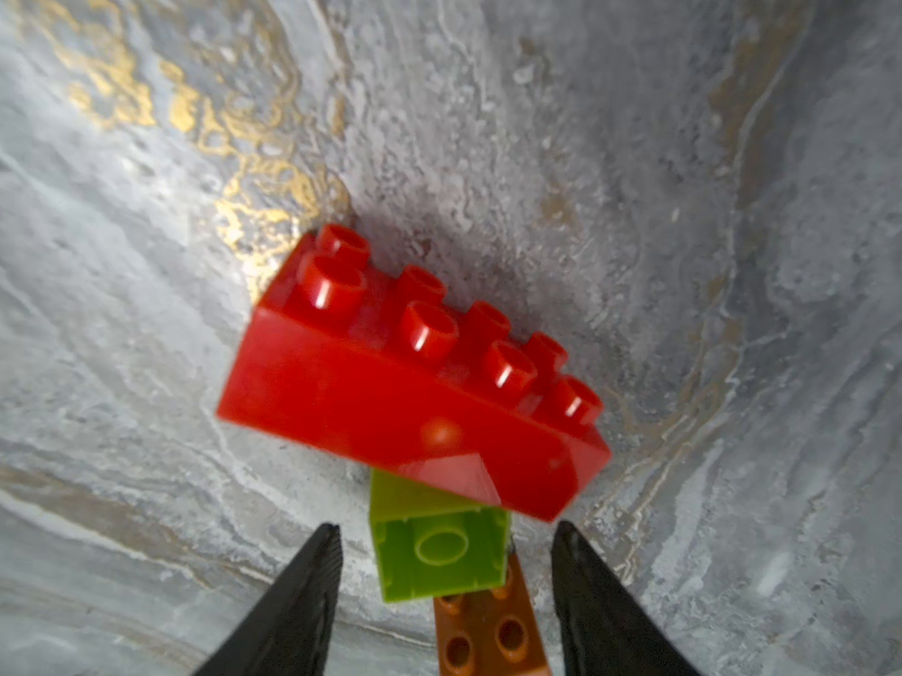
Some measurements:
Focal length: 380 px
shift to point the jaws at the lime green cube brick at pixel (440, 536): 0.3 centimeters left; 0.5 centimeters up
wrist-cam TCP alignment to the orange plastic brick at pixel (485, 623): 1.0 centimeters right; 3.5 centimeters down
